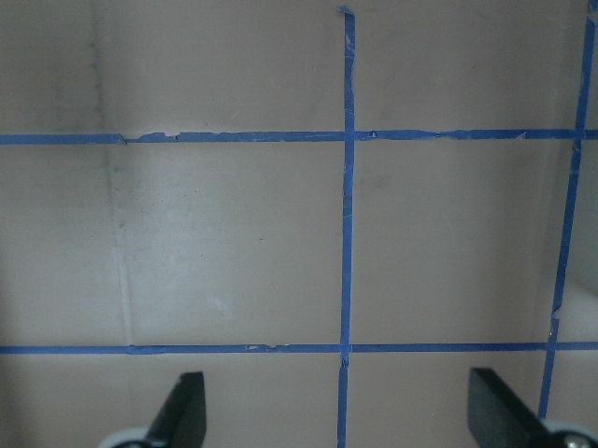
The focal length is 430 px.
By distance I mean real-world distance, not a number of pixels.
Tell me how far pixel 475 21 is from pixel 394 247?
0.24 meters

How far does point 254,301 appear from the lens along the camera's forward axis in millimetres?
489

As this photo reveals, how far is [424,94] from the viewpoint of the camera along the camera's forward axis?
1.443ft

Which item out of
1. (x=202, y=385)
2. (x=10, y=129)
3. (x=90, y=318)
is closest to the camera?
(x=202, y=385)

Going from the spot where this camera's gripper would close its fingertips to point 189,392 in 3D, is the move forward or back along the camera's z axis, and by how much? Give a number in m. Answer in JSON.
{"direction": "back", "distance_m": 0.030}

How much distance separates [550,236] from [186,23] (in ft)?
1.45

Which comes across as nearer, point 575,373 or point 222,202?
point 222,202

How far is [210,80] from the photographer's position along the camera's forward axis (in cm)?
43.7

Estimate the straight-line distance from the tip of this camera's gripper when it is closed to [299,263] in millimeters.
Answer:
320

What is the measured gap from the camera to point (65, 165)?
45.5 centimetres

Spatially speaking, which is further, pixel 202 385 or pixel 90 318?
pixel 90 318

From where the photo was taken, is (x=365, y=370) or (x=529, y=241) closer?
(x=529, y=241)

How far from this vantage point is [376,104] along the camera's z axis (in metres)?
0.44

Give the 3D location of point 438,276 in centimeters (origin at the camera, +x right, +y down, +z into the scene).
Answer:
(15.0, 6.2, 48.2)

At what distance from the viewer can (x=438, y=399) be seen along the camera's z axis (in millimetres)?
516

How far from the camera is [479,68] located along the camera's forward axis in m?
0.43

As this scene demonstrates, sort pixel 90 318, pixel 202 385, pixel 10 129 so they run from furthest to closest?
1. pixel 90 318
2. pixel 10 129
3. pixel 202 385

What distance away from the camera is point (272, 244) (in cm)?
47.4

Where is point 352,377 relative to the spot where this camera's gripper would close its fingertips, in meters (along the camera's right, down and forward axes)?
(0.046, 0.125, 0.350)

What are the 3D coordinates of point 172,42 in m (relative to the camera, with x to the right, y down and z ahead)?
(-0.131, -0.178, 0.429)

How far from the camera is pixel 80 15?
1.389 feet

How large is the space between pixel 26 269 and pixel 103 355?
130 millimetres

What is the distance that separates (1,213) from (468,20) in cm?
52.8

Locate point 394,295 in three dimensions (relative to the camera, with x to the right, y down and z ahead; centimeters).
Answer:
(10.2, 8.4, 48.7)

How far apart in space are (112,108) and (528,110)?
16.81 inches

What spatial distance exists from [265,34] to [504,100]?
0.822ft

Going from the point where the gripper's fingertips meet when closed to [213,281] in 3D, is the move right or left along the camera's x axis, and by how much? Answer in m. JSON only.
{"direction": "left", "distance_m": 0.113}
